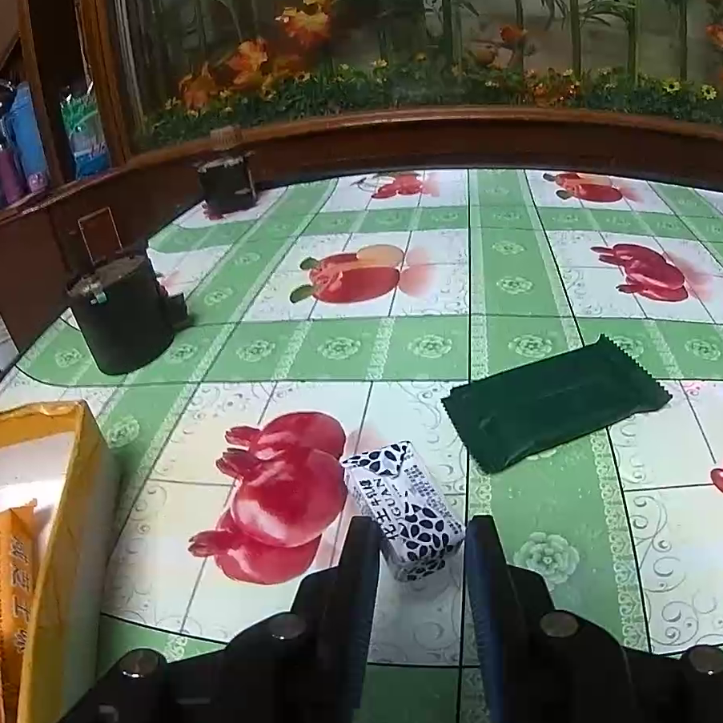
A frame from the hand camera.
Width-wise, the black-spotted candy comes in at 19 millimeters.
